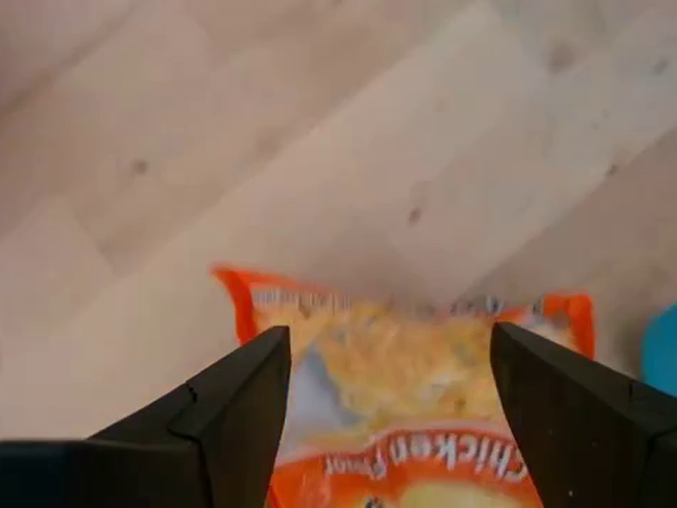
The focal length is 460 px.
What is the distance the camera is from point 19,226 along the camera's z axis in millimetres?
191

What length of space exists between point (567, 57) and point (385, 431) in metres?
0.168

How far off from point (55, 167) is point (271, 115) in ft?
0.306

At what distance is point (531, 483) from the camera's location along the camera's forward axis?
13.3 centimetres

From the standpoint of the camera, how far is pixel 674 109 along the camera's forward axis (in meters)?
0.188

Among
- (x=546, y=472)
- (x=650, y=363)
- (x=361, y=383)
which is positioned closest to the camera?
(x=546, y=472)

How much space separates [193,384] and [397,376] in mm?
78

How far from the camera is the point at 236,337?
187mm

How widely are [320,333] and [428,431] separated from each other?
0.142ft

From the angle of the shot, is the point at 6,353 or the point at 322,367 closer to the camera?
the point at 322,367

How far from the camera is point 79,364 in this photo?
0.616 ft

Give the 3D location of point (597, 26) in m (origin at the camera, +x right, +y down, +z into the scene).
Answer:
(0.109, -0.096, 0.190)

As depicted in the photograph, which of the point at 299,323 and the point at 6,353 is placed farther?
the point at 6,353

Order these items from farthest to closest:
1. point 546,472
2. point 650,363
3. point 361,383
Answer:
point 650,363 > point 361,383 > point 546,472

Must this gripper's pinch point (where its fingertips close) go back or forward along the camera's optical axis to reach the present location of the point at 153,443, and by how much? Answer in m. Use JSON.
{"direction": "back", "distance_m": 0.053}

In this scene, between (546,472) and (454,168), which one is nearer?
(546,472)

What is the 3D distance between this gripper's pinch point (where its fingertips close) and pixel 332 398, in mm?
39

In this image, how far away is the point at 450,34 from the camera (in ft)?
0.628

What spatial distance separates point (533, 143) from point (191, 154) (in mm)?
143

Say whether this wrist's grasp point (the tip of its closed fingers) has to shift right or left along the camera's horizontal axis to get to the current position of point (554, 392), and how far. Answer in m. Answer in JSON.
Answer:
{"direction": "right", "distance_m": 0.026}

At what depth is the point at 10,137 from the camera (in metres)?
0.193

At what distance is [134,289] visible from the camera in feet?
0.619

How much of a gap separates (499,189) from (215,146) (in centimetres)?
12.0

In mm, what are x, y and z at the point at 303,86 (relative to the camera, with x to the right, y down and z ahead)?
(-14, -70, 192)

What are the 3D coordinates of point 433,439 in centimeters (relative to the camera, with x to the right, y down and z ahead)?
(2.8, 5.5, 13.4)

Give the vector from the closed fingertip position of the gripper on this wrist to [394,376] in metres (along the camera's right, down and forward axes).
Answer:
(0.005, 0.017, 0.029)

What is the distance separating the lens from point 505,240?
0.612ft
